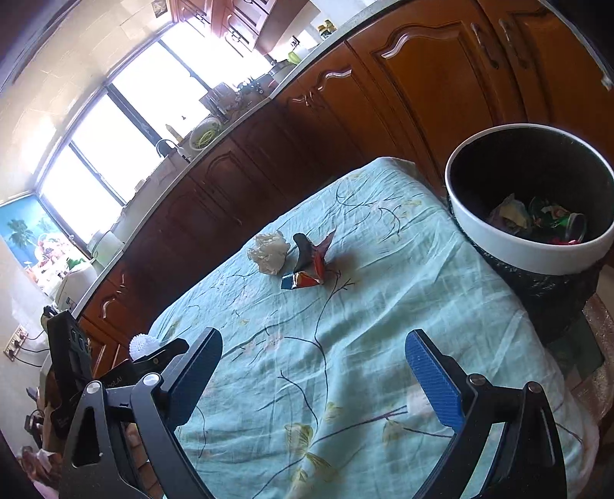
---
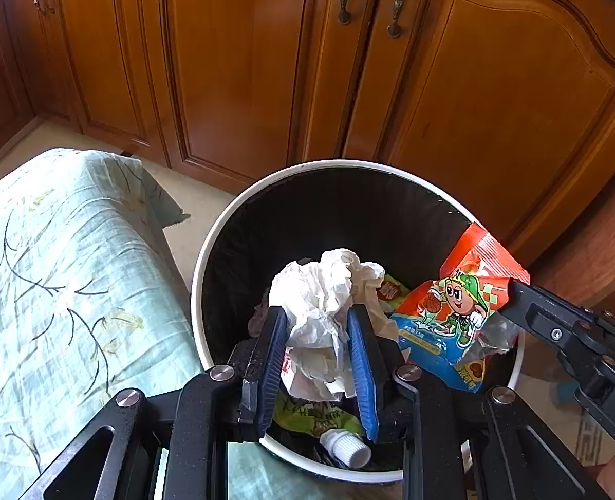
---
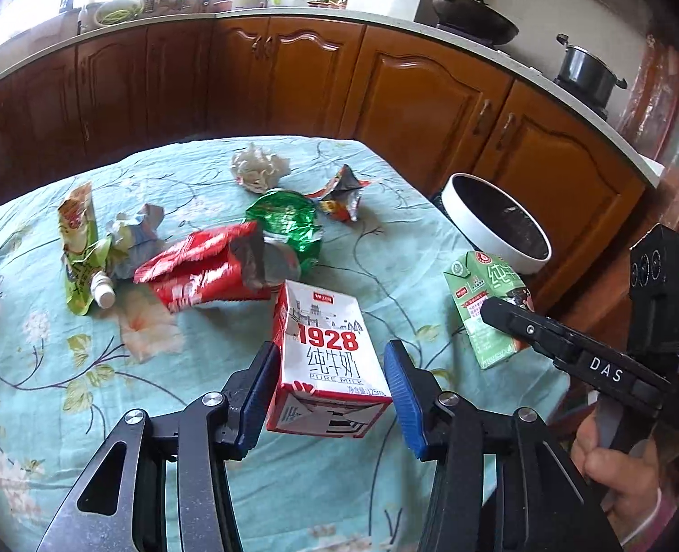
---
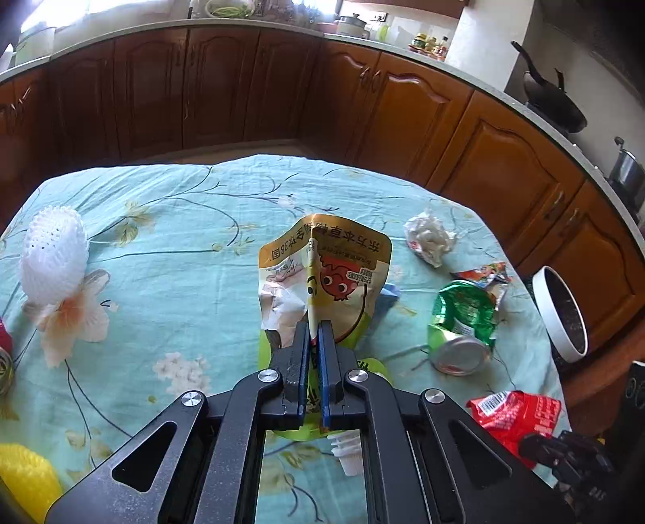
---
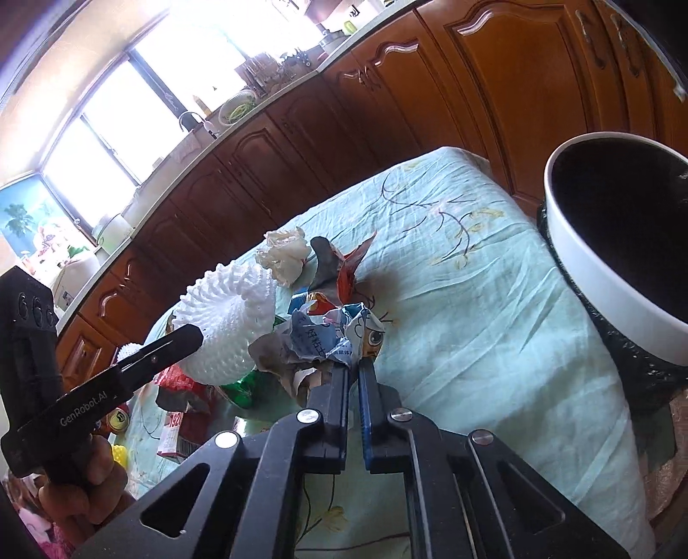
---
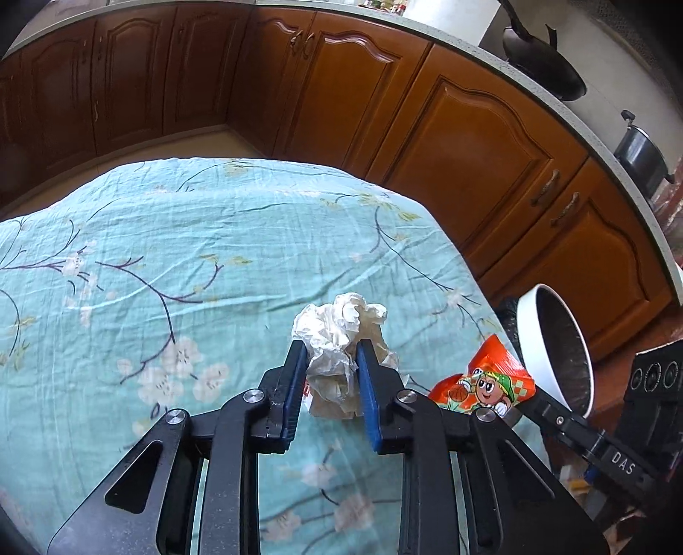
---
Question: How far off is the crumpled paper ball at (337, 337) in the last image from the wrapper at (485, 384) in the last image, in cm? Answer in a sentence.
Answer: That's roughly 10.4 cm.

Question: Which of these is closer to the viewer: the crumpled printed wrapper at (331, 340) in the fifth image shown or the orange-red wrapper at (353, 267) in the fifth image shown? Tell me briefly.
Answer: Should be the crumpled printed wrapper.

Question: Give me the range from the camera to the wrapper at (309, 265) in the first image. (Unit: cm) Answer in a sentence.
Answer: It's about 25.3 cm away.

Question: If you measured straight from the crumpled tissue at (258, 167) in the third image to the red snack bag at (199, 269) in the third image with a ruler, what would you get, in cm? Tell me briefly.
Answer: roughly 16.8 cm

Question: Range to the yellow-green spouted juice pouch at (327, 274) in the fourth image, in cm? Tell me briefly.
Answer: Maybe 12.5 cm.

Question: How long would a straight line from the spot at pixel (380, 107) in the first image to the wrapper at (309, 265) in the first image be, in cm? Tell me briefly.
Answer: roughly 73.3 cm

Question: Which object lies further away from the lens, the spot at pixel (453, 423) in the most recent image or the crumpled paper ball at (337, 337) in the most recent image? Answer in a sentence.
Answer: The crumpled paper ball at (337, 337) in the most recent image is the farther one.

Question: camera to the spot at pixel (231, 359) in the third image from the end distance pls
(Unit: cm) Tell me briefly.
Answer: Approximately 15.9 cm.

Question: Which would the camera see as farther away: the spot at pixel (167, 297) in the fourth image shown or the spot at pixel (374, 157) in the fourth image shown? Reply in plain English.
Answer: Farther: the spot at pixel (374, 157) in the fourth image shown

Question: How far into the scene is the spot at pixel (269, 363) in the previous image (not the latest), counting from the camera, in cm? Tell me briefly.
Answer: 13.1 cm or so.

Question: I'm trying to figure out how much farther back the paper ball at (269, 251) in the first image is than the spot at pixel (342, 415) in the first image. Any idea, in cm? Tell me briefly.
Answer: 17.8 cm behind.

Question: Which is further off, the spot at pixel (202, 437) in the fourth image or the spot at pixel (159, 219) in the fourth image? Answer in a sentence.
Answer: The spot at pixel (159, 219) in the fourth image is more distant.

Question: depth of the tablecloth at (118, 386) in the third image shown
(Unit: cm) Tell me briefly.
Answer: 12.9 cm.

